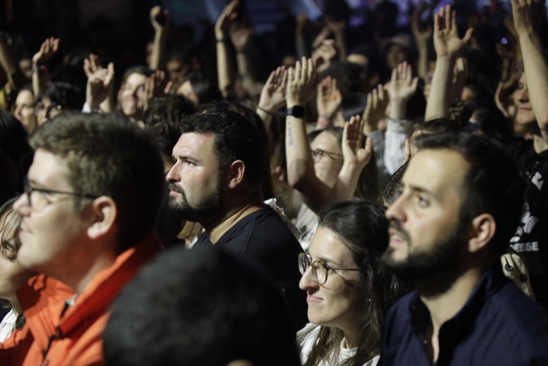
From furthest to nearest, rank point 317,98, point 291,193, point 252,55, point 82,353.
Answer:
point 252,55
point 317,98
point 291,193
point 82,353

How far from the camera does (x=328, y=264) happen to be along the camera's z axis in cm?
219

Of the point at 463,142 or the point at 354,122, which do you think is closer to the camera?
the point at 463,142

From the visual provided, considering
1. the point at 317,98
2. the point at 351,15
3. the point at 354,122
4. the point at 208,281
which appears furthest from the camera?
the point at 351,15

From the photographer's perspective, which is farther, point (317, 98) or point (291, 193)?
point (317, 98)

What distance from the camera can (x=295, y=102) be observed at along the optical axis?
3867 millimetres

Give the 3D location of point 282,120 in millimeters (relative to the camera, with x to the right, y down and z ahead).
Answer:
(68, -496, 4793)

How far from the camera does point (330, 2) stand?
950 cm

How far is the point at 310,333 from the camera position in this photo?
249 cm

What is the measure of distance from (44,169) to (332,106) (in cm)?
341

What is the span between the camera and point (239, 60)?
7.28 m

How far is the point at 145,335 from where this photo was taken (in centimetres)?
114

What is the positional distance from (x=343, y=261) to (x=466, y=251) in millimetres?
642

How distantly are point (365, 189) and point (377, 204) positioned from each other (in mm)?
1589

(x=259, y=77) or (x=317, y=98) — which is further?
(x=259, y=77)

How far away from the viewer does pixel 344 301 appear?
2150mm

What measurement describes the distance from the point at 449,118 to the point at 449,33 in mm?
698

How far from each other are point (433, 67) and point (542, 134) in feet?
10.2

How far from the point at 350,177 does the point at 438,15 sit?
1390mm

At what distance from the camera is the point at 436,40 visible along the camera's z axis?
4098 mm

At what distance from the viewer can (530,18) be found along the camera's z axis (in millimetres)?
3338

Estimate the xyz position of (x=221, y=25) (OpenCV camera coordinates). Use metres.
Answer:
(-0.51, -1.52, 5.87)

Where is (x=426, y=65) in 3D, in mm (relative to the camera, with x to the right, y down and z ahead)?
(1852, -1425, 7344)
